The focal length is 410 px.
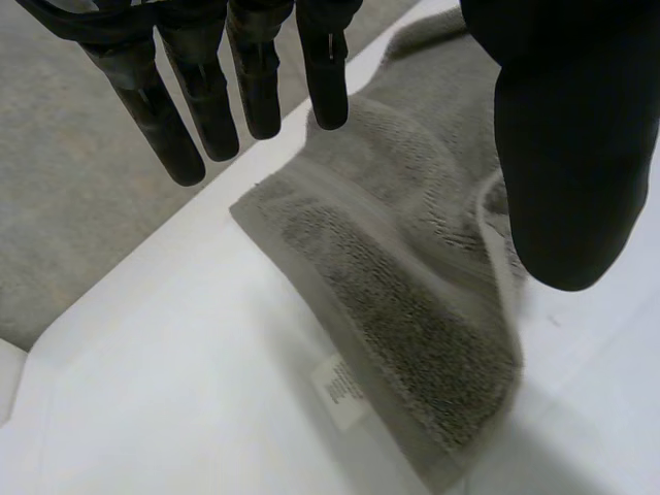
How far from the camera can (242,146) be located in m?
0.614

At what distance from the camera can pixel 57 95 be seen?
49.4 cm

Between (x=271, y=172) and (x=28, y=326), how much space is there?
41.6cm

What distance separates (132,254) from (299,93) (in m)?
0.348

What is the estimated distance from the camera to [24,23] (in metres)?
0.457

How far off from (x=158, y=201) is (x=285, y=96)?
0.247 meters

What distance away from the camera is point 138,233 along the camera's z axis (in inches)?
23.47

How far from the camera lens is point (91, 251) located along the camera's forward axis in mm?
576

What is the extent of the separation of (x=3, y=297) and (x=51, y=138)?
22.9 cm

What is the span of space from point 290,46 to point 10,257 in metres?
0.483

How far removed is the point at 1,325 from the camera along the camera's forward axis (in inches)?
21.90

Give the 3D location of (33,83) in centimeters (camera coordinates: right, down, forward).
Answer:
(-35.6, -20.1, 48.0)

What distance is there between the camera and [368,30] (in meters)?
0.636

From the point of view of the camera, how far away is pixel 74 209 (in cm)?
54.8

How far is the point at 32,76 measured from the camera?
1.566 ft

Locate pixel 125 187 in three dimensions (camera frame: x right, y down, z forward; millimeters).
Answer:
(-289, -90, 566)

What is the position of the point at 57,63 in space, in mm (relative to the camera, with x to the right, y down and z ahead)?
(-330, -226, 483)

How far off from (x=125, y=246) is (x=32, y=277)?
12.4cm
